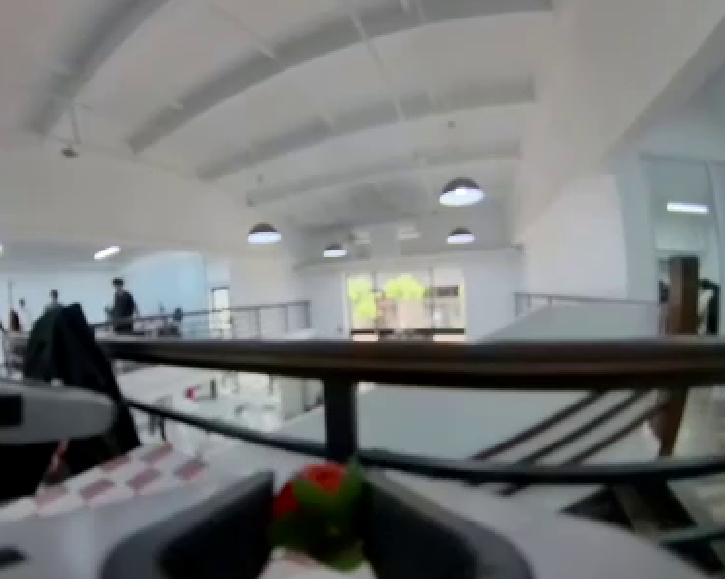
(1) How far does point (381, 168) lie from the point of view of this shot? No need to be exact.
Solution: Maybe 5.6 metres.
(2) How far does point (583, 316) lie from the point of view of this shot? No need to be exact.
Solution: Maybe 1.7 metres.
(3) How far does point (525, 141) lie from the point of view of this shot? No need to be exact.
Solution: Maybe 4.6 metres.
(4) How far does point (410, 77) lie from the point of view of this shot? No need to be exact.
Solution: Maybe 3.4 metres.
